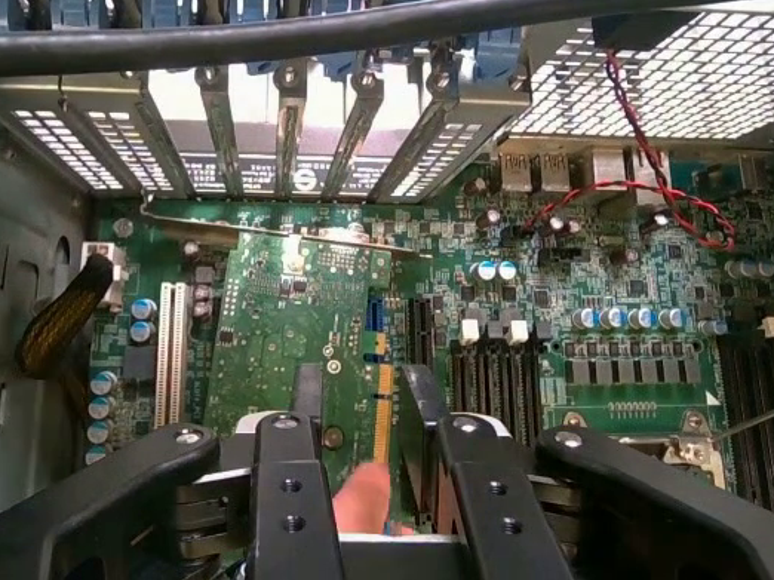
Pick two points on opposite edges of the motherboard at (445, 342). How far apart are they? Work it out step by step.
Actual span ≈ 27.4 cm
Edges: (95, 327), (720, 354)
Span in pixels = √((720 - 95)² + (354 - 327)²) = 626 px
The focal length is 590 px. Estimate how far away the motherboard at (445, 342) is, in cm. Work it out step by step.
Distance = focal length · actual span / span in pixels = 590 · 27.4 / 626 = 25.8 cm
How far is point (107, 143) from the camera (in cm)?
18.3
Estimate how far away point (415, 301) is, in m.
0.243
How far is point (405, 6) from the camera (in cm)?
10.8
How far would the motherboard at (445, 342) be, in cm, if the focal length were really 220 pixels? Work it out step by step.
Distance = focal length · actual span / span in pixels = 220 · 27.4 / 626 = 9.6 cm
